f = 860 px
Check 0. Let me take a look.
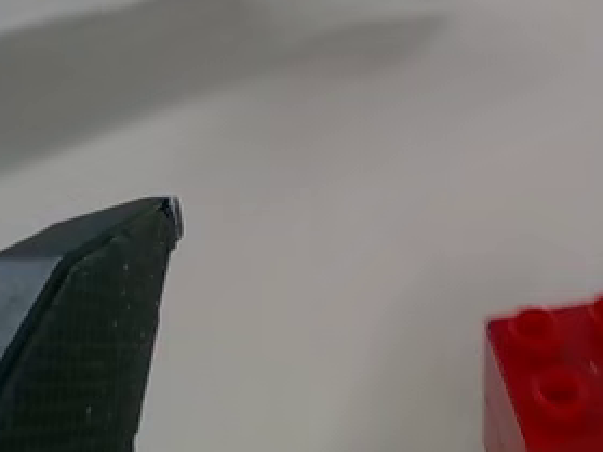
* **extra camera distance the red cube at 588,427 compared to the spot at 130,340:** 5 cm.
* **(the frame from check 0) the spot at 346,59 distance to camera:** 33 cm.
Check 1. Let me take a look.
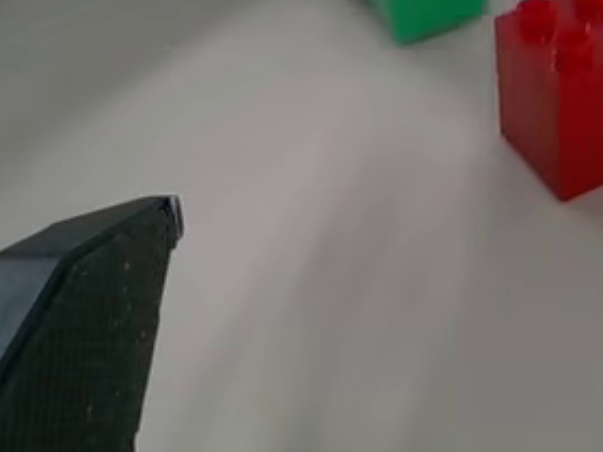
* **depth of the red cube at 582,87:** 18 cm.
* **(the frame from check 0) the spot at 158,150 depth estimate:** 30 cm.
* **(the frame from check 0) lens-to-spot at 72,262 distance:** 8 cm.
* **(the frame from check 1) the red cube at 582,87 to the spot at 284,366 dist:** 9 cm.
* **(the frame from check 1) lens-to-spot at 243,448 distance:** 18 cm.
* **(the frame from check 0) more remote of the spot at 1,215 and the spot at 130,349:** The spot at 1,215.
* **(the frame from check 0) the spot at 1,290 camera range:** 8 cm.
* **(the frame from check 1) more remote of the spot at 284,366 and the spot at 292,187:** The spot at 292,187.
